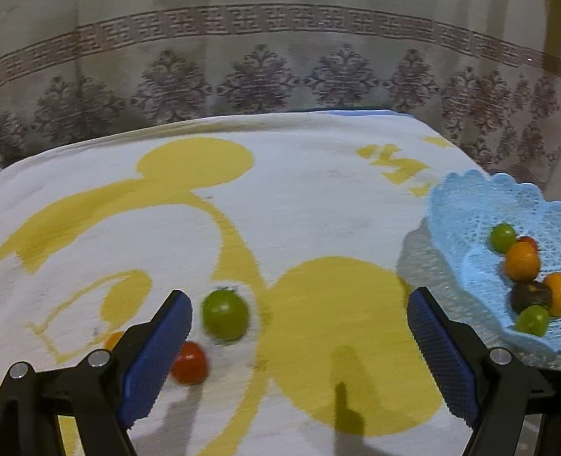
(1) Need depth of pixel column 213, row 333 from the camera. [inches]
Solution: 8.0
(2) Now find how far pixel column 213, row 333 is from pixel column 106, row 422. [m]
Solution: 0.155
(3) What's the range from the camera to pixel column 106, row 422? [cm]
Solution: 5.2
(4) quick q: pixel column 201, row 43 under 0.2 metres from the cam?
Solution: No
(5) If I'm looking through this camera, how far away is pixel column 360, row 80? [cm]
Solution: 53.5
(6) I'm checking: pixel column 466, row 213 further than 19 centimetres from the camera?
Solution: Yes
